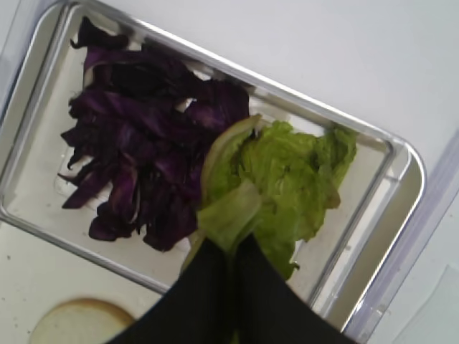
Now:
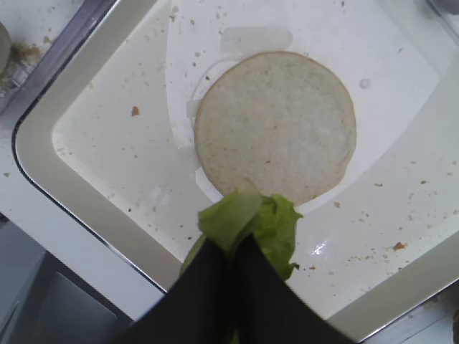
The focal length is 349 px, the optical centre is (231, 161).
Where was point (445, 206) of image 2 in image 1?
out of view
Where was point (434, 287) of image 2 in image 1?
out of view
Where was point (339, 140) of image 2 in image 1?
out of view
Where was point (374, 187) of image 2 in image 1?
out of view
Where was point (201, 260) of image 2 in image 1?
on the gripper
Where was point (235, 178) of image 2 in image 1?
out of view
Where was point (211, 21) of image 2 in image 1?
[15, 297]
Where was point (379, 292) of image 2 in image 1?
out of view
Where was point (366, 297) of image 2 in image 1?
out of view
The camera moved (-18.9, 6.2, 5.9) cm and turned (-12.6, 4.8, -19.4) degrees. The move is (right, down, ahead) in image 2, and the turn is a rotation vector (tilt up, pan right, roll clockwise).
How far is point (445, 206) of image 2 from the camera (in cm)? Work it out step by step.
Same point in image 1: out of view, so can't triangulate
Estimated depth ≈ 22.8 cm
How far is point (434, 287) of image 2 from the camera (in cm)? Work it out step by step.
Same point in image 1: out of view, so can't triangulate
Estimated depth ≈ 22.6 cm
